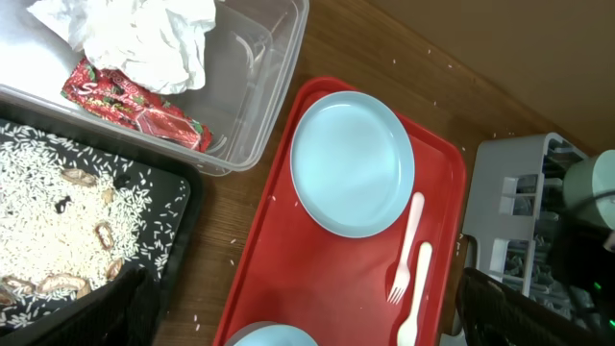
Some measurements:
Operator question: how far should I jog the arm left/right and up/down to center on the white napkin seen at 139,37?
Answer:
It needs 6.0in to the left and 2.4in up.
What depth does the camera see the white napkin at?
Answer:
11.1in.
What lateral offset do the fingertips have to make up to be aligned with the plate seen at 351,149?
Answer:
Something like 2.2in to the right.
tcp to the plate seen at 351,149 along the approach axis, how far
Answer:
Close to 12.2in.
